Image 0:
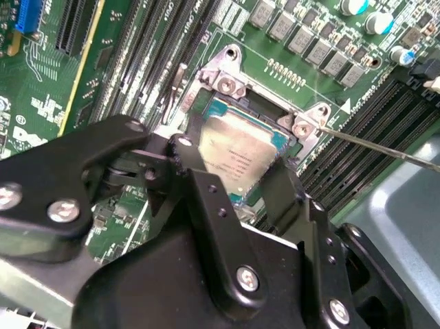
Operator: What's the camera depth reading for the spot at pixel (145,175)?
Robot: 10.4 cm.
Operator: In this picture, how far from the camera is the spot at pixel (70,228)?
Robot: 5.8 cm.
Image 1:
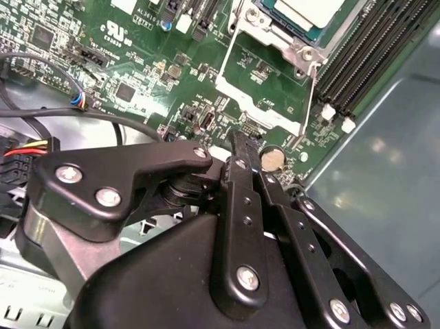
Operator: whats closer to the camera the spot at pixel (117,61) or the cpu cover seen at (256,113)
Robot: The cpu cover seen at (256,113).
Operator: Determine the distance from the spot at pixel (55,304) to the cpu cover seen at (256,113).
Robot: 17.2 cm.
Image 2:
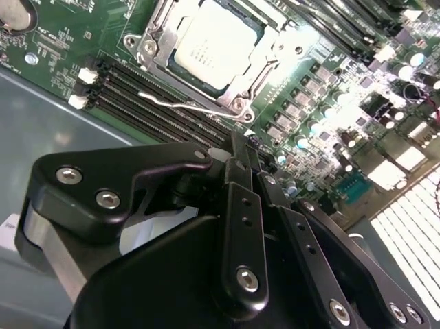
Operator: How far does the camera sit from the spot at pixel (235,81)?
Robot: 18.2 cm.
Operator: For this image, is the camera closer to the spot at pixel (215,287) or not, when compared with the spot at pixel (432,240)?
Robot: Yep.
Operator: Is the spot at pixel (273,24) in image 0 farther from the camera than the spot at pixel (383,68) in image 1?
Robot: Nope.
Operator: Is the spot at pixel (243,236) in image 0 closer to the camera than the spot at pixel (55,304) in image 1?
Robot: Yep.
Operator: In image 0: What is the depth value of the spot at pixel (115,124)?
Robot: 10.1 cm.
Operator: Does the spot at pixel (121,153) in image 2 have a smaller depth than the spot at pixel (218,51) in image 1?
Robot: Yep.
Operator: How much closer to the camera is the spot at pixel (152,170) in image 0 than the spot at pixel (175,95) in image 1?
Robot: 9.0 cm.
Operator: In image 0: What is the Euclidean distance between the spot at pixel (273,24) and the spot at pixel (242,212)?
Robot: 11.0 cm.
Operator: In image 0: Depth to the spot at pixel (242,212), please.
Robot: 17.6 cm.
